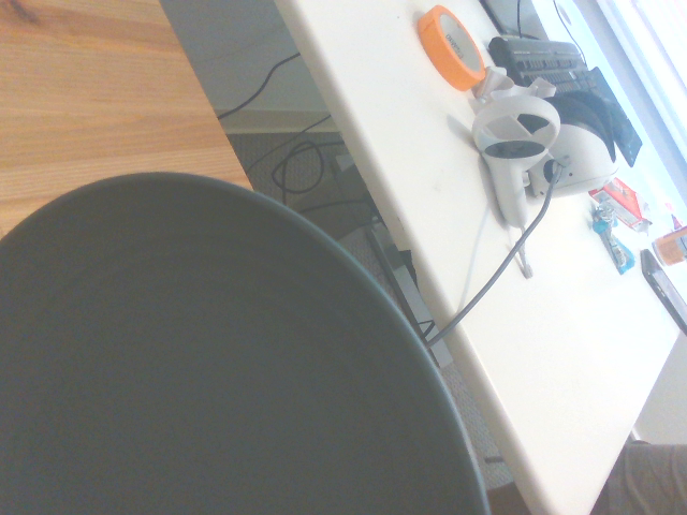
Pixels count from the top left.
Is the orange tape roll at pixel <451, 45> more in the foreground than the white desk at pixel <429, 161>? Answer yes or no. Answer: No
